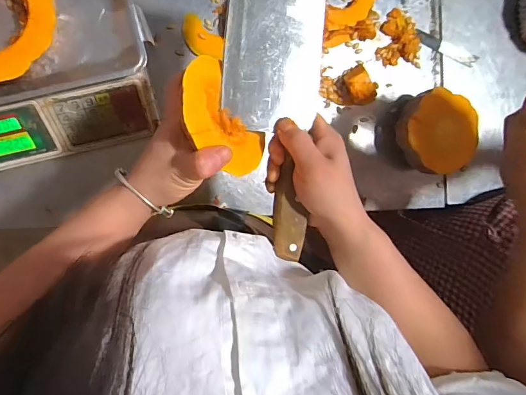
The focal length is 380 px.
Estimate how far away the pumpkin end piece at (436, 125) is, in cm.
56.7
